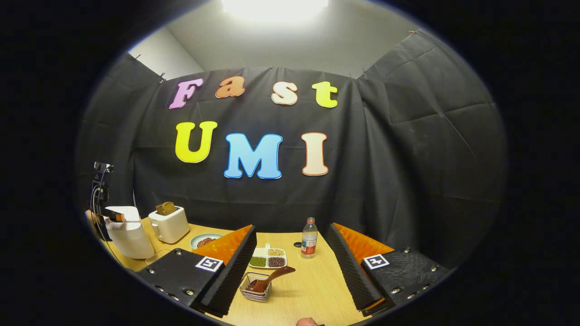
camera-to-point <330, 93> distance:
1.030m
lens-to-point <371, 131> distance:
0.812m
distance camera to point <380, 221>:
0.606m
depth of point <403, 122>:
0.580m
